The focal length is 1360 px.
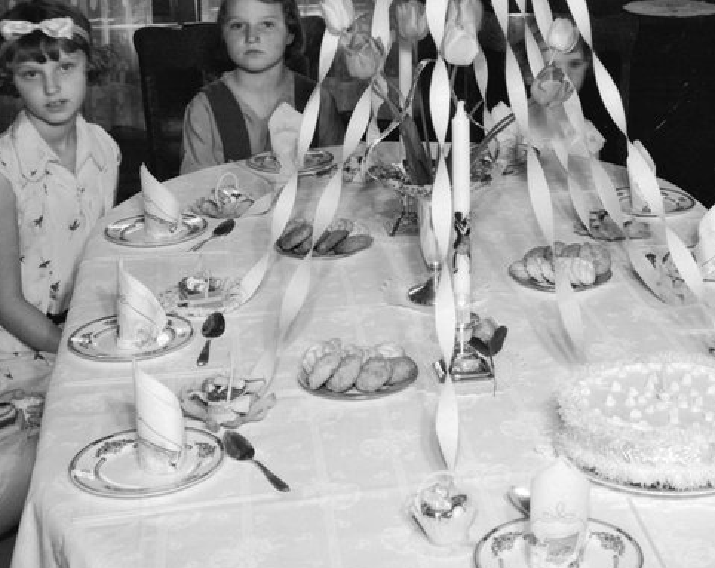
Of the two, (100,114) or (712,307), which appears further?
(100,114)

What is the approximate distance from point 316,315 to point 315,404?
0.39 metres

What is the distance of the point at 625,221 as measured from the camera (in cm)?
224

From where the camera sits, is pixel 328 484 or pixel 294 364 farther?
pixel 294 364

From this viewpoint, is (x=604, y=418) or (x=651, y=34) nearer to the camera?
(x=604, y=418)

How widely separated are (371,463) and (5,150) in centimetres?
148

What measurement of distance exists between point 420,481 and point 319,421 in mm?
229

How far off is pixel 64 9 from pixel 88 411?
1.33 meters

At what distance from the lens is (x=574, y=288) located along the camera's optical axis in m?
2.34

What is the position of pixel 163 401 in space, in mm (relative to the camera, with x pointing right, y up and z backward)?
(-231, -141, -1697)

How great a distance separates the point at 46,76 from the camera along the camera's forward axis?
2923mm

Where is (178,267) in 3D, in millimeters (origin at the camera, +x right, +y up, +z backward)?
(-330, 32, -2598)

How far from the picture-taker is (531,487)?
4.85ft

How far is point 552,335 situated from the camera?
212 centimetres

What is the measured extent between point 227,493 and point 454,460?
0.27m

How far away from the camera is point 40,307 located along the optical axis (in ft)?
9.91

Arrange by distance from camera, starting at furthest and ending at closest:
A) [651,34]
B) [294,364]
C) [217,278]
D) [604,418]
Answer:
1. [651,34]
2. [217,278]
3. [294,364]
4. [604,418]

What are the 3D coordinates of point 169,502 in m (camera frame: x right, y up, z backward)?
(-0.22, -0.26, -1.66)

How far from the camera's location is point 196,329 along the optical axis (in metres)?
2.23

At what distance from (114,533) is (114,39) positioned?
462 cm

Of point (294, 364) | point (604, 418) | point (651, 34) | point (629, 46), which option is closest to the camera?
point (604, 418)

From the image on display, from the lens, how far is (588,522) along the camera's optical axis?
1461 millimetres

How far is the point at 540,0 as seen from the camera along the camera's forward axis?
195 centimetres
